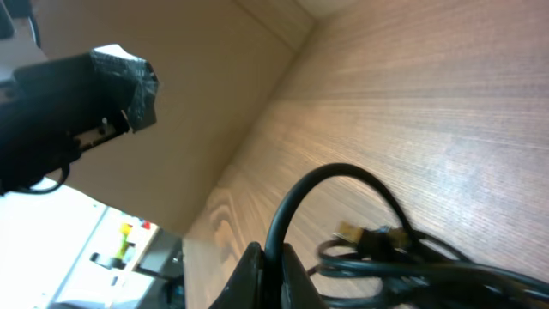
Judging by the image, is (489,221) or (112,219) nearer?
(489,221)

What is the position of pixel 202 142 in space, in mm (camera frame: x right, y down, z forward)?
(-204, -32, 817)

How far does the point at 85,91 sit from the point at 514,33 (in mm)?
401

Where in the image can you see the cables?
(412, 257)

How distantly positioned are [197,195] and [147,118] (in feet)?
2.195

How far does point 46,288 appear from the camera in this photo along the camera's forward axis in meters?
2.207

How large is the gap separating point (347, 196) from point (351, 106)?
0.168m

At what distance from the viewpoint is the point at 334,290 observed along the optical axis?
0.305 m

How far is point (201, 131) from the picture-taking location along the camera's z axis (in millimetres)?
809

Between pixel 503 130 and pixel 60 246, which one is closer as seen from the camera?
pixel 503 130

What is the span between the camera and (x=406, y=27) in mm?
436

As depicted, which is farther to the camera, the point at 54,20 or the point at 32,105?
the point at 54,20

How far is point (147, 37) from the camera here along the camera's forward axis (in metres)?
0.725

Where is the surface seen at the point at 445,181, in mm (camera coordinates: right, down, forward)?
(165, 26, 262)

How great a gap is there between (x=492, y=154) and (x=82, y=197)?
249.3 centimetres

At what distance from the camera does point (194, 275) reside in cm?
65.4

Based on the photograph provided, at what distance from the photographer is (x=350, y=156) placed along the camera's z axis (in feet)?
1.299

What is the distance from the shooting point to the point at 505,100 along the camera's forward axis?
253 millimetres
